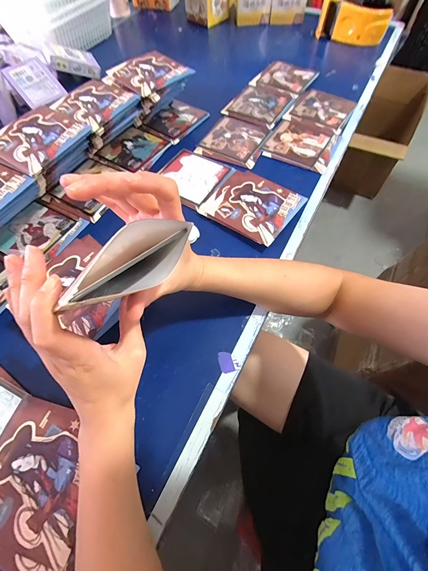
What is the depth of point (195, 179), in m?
0.48
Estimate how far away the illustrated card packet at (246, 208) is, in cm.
43.8
